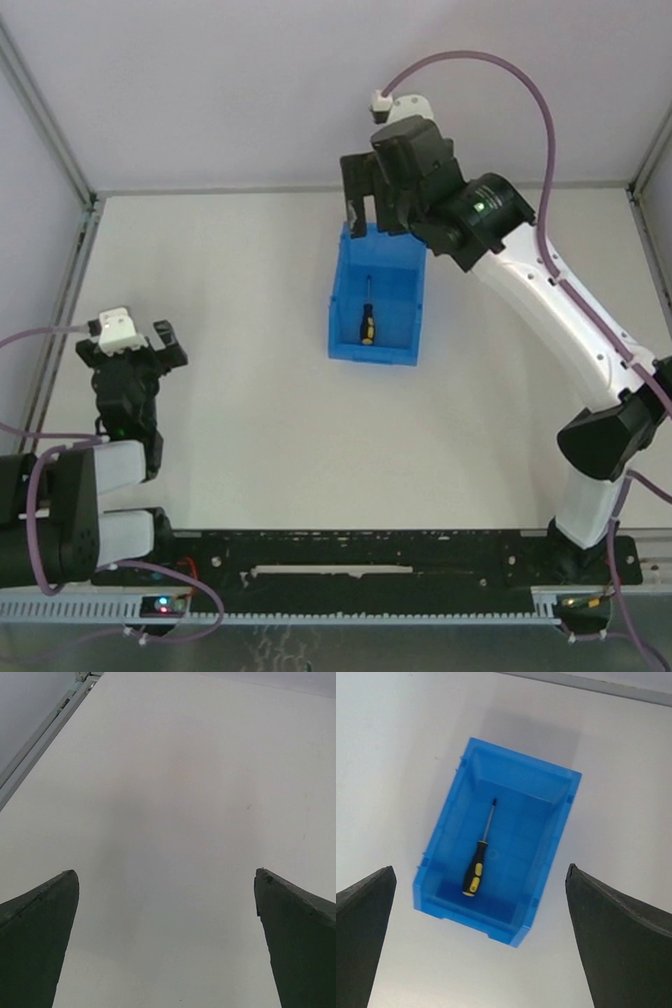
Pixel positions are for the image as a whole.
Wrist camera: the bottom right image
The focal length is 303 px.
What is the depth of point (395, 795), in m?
0.501
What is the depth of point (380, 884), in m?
0.126
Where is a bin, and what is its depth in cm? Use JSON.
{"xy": [530, 847], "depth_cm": 47.8}
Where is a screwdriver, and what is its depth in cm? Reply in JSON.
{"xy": [477, 862], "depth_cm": 45.9}
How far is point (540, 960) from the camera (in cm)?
45.4
